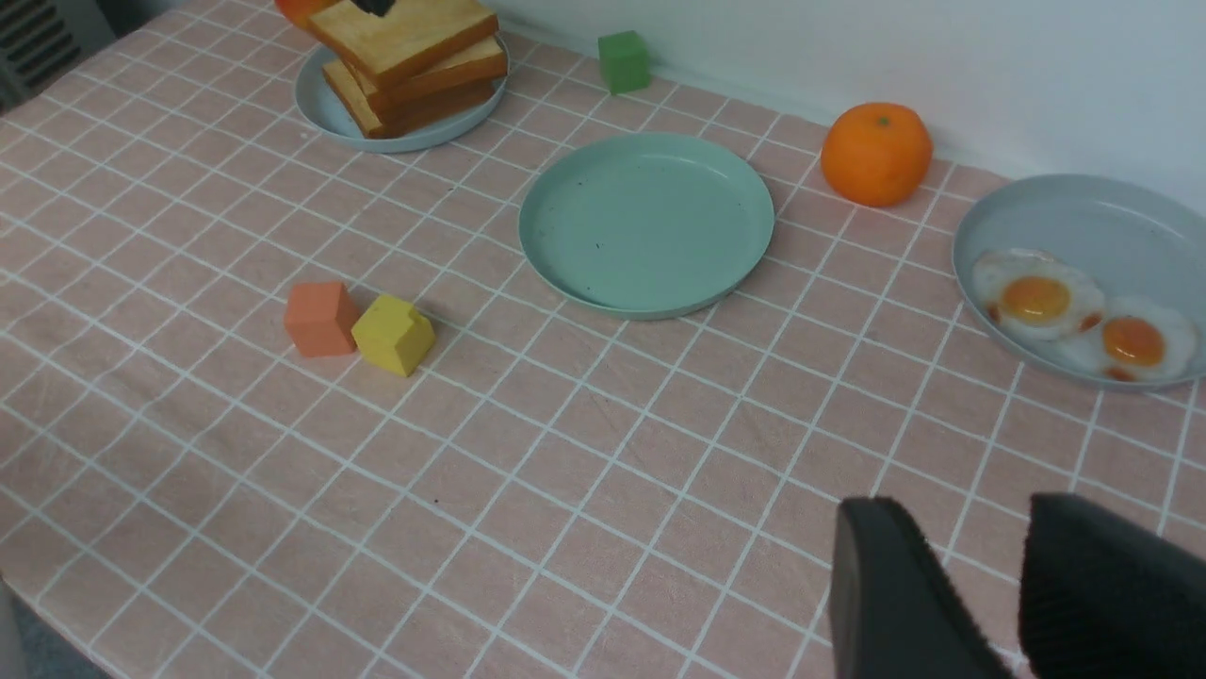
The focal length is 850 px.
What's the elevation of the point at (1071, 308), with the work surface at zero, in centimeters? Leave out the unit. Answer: 1.6
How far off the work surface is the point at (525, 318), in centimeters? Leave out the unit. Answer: 0.0
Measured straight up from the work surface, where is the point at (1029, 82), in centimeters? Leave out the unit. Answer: 7.8
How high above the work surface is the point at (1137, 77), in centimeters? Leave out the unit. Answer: 10.0
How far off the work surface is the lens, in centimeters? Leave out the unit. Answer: 44.9
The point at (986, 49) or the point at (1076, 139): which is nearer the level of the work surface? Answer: point at (1076, 139)
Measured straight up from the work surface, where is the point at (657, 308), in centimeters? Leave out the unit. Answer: 1.7
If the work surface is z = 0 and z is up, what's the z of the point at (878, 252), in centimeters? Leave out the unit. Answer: 0.0
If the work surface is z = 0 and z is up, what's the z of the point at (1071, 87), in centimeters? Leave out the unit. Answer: 8.2
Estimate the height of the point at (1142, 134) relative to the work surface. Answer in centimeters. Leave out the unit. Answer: 6.1
